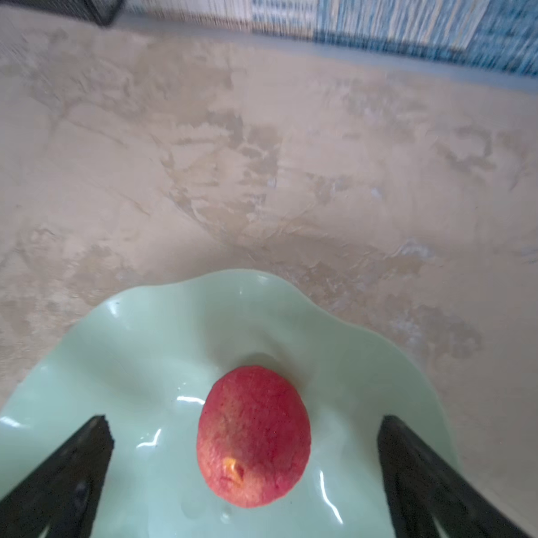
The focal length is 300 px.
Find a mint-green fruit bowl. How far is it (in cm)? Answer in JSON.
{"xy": [136, 365], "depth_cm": 17.4}
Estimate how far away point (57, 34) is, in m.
0.344
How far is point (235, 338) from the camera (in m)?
0.168
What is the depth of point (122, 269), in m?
0.236
